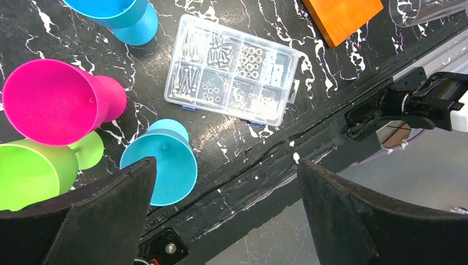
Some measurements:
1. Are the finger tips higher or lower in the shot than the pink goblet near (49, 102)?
lower
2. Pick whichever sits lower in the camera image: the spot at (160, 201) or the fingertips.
the spot at (160, 201)
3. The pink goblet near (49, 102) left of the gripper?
yep
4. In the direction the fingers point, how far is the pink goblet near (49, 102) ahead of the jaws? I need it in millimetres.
124 millimetres
